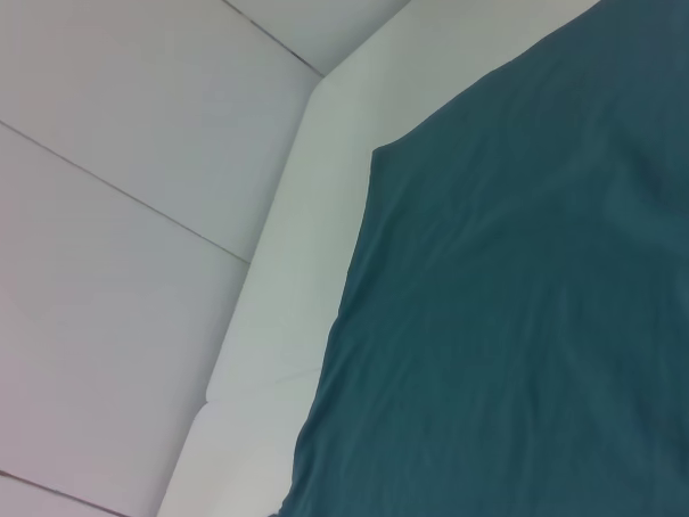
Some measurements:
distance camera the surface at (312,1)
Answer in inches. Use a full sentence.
Seen from the camera, the surface at (312,1) lies at a depth of 42.8 inches.
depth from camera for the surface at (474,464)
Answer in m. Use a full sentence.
The camera sees the surface at (474,464) at a depth of 0.453 meters.
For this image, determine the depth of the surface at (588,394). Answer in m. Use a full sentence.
The distance from the camera to the surface at (588,394) is 0.407 meters.
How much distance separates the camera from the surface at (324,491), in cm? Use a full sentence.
Along the camera's viewing axis, the surface at (324,491) is 56.8 centimeters out.
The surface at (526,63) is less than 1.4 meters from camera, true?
Yes.
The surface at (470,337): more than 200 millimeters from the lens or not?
Yes.
